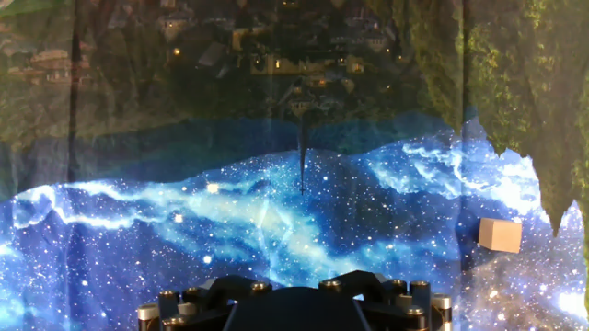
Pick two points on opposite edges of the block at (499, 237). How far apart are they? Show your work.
Actual size ≈ 3.1 cm
Edges: (498, 250), (502, 220)
Size in the image = √((502 - 498)² + (250 - 220)²) = 30 px
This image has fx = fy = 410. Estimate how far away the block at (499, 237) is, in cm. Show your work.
Depth = focal length · actual size / size in the image = 410 · 3.1 / 30 = 42.4 cm
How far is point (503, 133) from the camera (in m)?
0.450
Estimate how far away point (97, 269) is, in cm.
44.5
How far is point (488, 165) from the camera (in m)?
0.450
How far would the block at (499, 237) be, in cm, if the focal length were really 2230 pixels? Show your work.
Depth = focal length · actual size / size in the image = 2230 · 3.1 / 30 = 230.4 cm
